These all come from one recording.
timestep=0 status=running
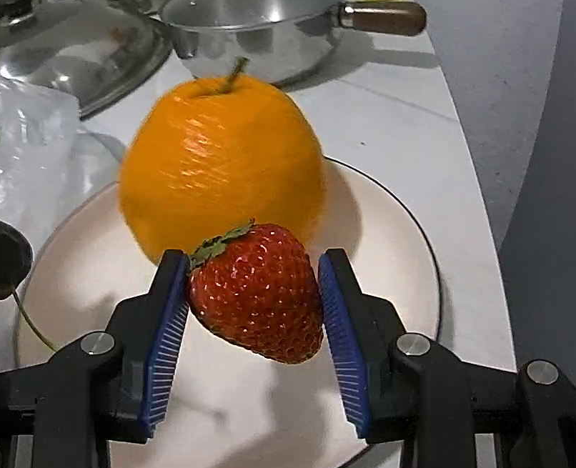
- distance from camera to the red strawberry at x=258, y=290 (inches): 4
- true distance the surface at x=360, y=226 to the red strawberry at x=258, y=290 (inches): 5
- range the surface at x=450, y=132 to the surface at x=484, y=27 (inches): 16
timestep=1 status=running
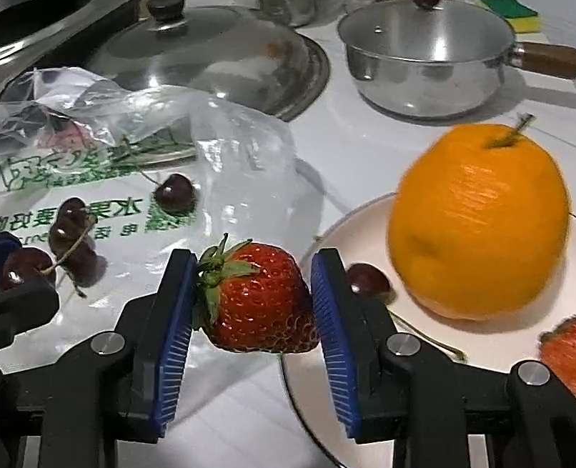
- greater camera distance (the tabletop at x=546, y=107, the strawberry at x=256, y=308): tabletop
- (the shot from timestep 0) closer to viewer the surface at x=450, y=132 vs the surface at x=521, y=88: surface at x=450, y=132
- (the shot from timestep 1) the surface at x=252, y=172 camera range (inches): 10
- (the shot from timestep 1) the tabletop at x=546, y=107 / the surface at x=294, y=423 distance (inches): 14
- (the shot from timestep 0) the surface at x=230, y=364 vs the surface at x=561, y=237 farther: surface at x=561, y=237
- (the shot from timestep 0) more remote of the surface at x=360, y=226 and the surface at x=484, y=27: surface at x=484, y=27
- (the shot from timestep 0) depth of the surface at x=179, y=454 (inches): 6
